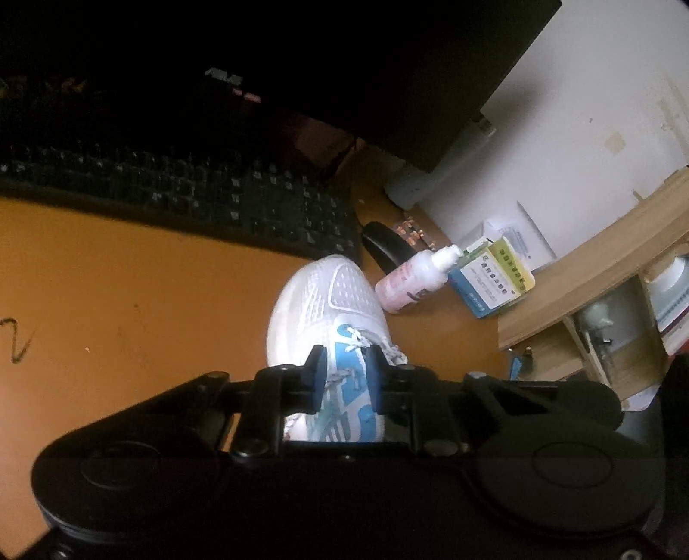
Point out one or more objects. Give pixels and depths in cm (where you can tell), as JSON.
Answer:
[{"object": "shoe", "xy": [327, 301], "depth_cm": 23.1}, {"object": "orange desk", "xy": [129, 293], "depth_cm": 19.2}, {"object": "bottle", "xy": [408, 279], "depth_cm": 33.4}, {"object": "laces", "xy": [357, 344]}, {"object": "box", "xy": [495, 275], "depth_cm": 46.4}]

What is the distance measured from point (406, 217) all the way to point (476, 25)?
0.331 metres

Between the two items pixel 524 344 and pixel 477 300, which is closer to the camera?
pixel 477 300

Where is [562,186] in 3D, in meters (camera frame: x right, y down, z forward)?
(0.396, -0.172, 0.476)

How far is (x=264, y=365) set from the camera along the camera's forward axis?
238mm

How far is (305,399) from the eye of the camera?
0.328ft

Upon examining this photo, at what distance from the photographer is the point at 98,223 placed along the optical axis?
0.195m

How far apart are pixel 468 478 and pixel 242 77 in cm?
26.0

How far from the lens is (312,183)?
0.353 metres

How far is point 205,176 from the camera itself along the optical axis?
0.259 meters

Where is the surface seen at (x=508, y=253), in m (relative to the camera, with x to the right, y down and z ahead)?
(0.243, -0.040, 0.440)

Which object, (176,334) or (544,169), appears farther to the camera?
(544,169)

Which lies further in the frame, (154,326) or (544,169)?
(544,169)

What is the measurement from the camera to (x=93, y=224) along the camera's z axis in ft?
0.628

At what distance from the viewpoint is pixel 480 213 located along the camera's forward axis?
1.864 ft

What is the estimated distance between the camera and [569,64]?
14.03 inches

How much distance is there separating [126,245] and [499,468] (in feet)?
0.857

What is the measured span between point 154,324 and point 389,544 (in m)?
0.213
